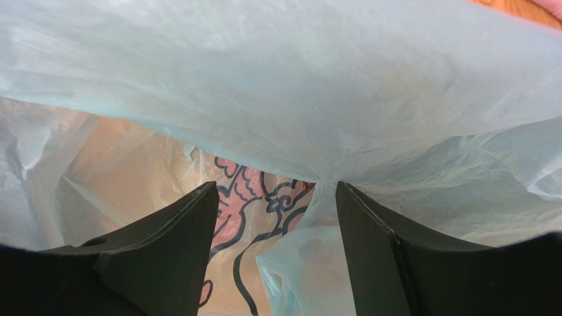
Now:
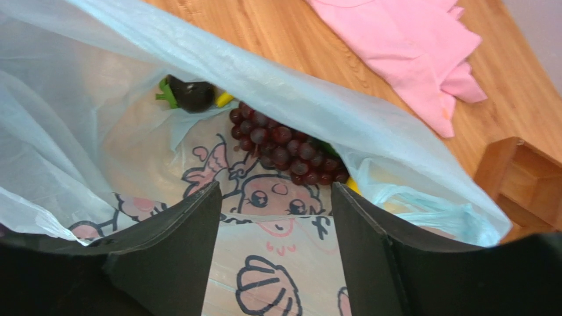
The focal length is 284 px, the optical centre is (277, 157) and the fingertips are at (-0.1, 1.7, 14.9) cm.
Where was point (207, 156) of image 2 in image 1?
[235, 171]
